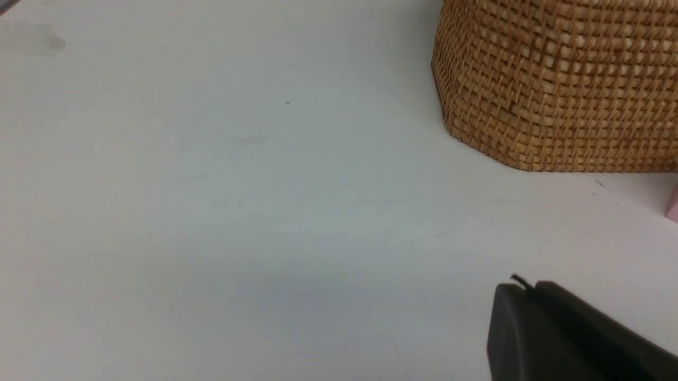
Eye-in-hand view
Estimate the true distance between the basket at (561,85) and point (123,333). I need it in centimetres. approx. 26.6 cm
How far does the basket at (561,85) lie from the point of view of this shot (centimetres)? approx. 27.6 cm
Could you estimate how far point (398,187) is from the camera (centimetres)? approx. 30.4 cm
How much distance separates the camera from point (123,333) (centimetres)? approx. 22.2 cm
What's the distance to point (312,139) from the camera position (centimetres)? approx. 33.4 cm
